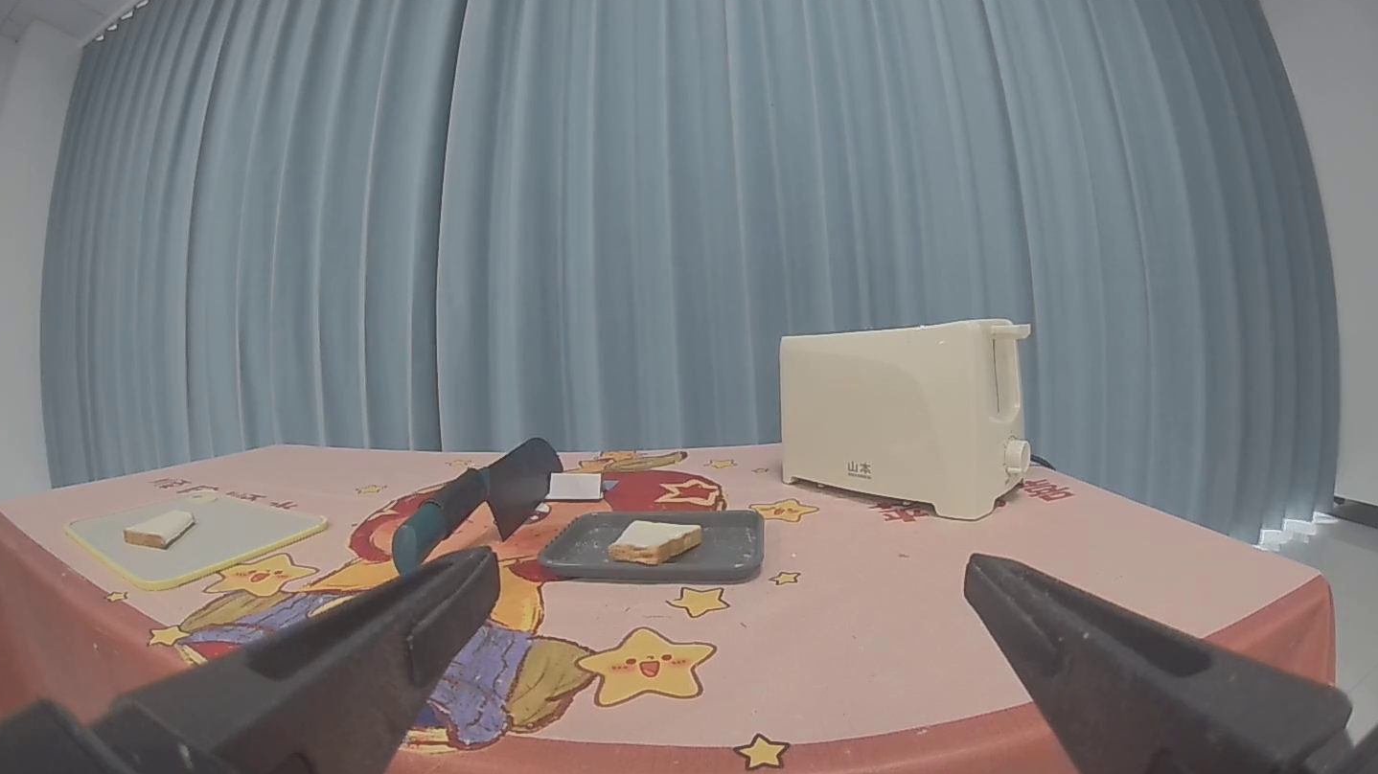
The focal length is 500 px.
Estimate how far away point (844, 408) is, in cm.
45.5
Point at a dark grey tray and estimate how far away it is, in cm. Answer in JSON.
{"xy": [732, 562], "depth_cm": 32.2}
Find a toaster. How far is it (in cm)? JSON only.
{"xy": [918, 409], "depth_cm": 39.7}
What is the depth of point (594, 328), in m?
1.223
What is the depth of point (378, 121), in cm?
123.9
